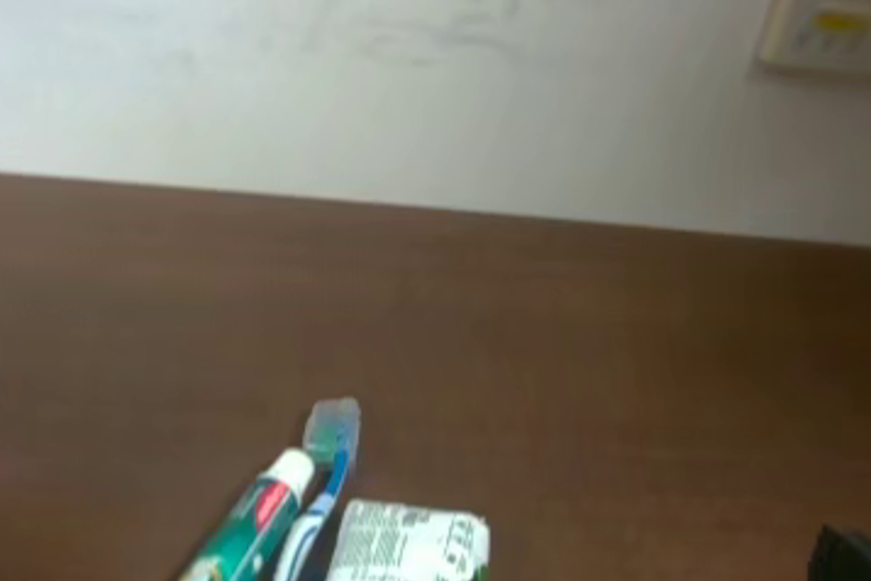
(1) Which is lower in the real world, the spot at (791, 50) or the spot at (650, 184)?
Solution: The spot at (650, 184) is lower.
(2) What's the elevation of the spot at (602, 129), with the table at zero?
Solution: It's 7.9 centimeters up.
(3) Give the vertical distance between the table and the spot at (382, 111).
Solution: It's 7.5 centimeters up.
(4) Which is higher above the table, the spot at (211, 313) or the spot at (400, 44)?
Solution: The spot at (400, 44) is higher.
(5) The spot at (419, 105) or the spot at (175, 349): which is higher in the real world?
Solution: The spot at (419, 105) is higher.
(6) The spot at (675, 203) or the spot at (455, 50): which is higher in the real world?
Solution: The spot at (455, 50) is higher.
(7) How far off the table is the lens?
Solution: It's 24.7 centimeters up.
